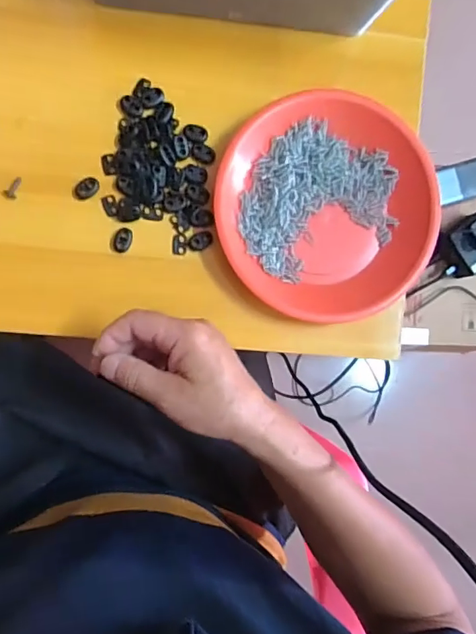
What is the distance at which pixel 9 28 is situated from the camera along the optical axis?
0.42 metres

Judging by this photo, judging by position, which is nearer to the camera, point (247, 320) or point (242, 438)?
point (242, 438)

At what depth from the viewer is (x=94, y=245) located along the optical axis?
1.359 ft

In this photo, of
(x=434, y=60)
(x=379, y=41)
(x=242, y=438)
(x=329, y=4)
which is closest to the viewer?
(x=242, y=438)

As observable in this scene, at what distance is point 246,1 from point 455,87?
3.172 ft

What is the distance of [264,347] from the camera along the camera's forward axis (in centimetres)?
46.1

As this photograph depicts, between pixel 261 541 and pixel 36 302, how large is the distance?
0.34 metres

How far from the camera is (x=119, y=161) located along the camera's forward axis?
16.45 inches

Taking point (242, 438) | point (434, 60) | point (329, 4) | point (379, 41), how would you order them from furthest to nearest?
point (434, 60), point (379, 41), point (329, 4), point (242, 438)

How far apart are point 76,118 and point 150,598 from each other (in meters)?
0.39

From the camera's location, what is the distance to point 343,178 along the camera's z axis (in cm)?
44.3

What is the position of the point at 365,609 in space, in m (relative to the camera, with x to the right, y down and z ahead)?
(0.107, 0.247, 0.390)

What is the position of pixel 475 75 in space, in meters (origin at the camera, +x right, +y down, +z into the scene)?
(0.524, -0.531, 1.139)

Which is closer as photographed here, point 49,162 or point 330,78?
point 49,162

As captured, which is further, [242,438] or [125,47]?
[125,47]

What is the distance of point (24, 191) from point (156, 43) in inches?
7.21

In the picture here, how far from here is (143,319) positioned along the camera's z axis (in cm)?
34.2

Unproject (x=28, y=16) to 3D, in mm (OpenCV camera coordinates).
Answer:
(-183, -261, 428)

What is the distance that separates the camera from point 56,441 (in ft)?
1.45

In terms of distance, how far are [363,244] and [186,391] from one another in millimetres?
228

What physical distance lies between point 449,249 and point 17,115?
598 millimetres

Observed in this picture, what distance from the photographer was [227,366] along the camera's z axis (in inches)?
13.19

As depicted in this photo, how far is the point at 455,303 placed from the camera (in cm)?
74.0
